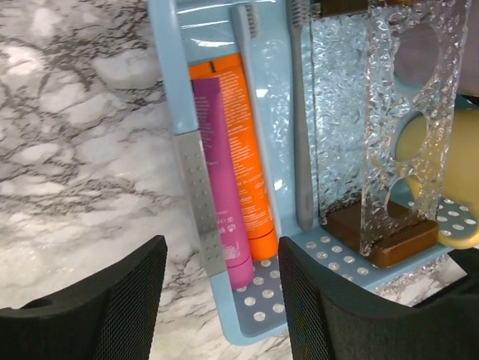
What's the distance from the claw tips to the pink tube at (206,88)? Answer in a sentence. The separation between the fingertips and the pink tube at (206,88) measures 8.8 cm.
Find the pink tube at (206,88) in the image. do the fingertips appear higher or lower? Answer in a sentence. In the image, the fingertips appear lower than the pink tube at (206,88).
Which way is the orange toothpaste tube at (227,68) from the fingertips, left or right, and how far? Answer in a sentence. To be in line with the orange toothpaste tube at (227,68), the fingertips should slide 0.1 cm to the right.
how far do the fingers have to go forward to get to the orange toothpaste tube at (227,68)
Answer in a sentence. The axial distance from the jaws to the orange toothpaste tube at (227,68) is 11.8 cm.
